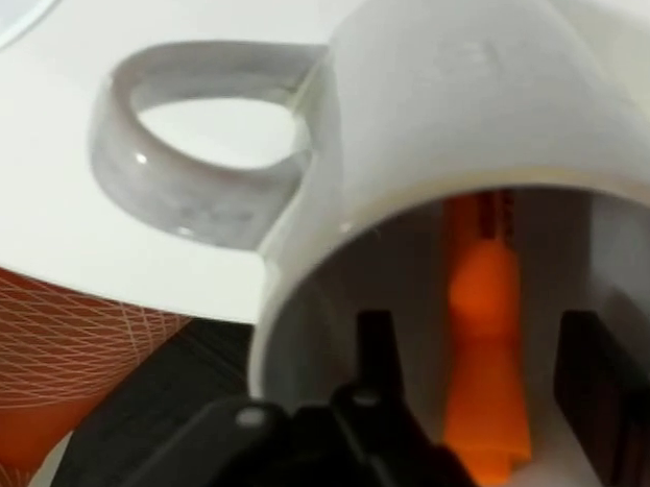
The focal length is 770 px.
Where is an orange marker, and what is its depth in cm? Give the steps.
Pixel: (487, 393)
Edges: (448, 342), (521, 337)
Span in pixels = sqrt((521 - 448)^2 + (342 - 337)^2) = 73 px
Physical span ≈ 1.6 cm
Depth = focal length * physical span / span in pixels = 770 * 1.6 / 73 = 16.9 cm
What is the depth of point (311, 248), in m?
0.121
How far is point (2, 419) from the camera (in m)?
0.723
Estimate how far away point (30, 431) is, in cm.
74.9
